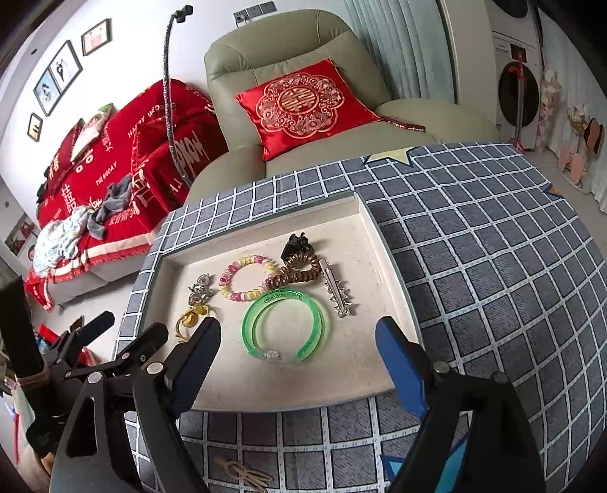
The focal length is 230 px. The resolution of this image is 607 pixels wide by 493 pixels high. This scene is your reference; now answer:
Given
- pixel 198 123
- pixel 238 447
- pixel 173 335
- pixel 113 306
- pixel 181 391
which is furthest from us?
pixel 113 306

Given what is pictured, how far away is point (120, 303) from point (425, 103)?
1.978 meters

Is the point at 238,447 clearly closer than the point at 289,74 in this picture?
Yes

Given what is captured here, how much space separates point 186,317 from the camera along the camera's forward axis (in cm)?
25.0

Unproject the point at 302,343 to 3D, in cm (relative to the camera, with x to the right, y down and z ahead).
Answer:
(0.5, 7.6, 19.9)

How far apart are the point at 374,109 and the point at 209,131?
85.5cm

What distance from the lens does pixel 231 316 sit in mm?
241

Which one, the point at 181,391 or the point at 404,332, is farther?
the point at 404,332

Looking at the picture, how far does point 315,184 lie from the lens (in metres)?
0.353

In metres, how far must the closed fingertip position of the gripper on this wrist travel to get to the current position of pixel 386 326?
0.049

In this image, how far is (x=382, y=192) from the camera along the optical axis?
0.294 m

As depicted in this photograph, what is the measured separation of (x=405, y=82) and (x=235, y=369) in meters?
1.185

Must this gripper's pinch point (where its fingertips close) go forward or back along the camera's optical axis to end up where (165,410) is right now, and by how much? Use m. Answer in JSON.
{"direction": "back", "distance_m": 0.075}

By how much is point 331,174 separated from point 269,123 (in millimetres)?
496

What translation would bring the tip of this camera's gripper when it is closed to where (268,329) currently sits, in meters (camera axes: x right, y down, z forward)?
(-0.029, 0.032, 0.089)

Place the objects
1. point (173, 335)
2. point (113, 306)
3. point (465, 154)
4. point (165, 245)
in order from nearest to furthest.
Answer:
point (173, 335) < point (465, 154) < point (165, 245) < point (113, 306)

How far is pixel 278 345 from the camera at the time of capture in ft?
0.673

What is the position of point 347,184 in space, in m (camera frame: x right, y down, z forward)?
(0.074, -0.108, 0.325)

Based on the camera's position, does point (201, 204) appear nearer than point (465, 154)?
No

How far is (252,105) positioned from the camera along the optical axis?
2.398 ft

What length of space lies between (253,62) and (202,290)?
1.020 meters

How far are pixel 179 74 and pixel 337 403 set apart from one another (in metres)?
1.757

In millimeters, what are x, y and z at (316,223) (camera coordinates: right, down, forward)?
(23, -44, 286)

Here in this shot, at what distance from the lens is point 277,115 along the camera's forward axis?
0.687 meters

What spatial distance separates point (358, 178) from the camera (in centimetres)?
32.8

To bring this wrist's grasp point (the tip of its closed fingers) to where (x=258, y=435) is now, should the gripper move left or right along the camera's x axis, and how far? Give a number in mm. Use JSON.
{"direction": "left", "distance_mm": 35}

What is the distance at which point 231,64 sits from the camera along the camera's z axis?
0.737 meters
